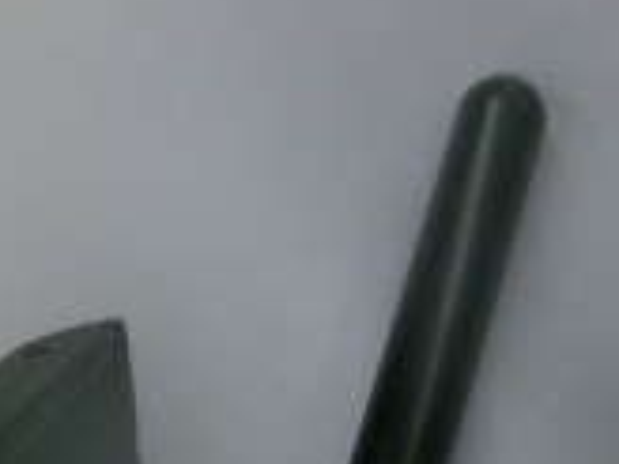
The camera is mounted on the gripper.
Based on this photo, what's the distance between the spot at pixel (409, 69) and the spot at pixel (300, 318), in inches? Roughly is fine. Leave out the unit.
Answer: 2
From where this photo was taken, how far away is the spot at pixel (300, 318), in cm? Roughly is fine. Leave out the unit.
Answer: 16
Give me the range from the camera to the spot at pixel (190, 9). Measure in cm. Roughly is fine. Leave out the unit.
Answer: 18
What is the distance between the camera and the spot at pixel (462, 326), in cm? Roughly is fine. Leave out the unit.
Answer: 14
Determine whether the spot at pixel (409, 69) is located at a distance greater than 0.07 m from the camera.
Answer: Yes
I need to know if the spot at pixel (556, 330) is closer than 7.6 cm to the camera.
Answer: No
